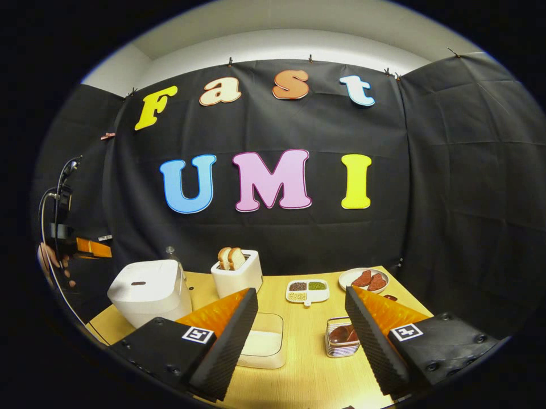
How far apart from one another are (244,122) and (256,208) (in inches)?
19.23

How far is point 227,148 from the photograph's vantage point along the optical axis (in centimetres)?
82.2

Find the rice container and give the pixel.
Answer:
[262, 346]

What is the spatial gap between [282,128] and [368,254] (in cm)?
88.8

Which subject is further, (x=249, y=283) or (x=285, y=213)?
(x=285, y=213)

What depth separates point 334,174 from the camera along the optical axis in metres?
0.846

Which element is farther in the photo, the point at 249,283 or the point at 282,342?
the point at 249,283

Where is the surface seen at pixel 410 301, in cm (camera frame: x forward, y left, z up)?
(40.0, -45.2, -38.0)

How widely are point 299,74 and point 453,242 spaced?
4.419 feet

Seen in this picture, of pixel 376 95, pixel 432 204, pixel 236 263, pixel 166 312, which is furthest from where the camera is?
pixel 376 95

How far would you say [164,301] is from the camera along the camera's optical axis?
0.340 meters

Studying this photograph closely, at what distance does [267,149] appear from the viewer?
830 millimetres

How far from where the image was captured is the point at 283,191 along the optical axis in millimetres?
848

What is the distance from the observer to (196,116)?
0.796 m

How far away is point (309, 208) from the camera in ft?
2.800

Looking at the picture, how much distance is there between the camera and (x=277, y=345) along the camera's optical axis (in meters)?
0.340

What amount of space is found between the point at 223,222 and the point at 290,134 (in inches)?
23.01

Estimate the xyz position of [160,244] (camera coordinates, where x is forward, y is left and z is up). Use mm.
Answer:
(820, 612, -232)
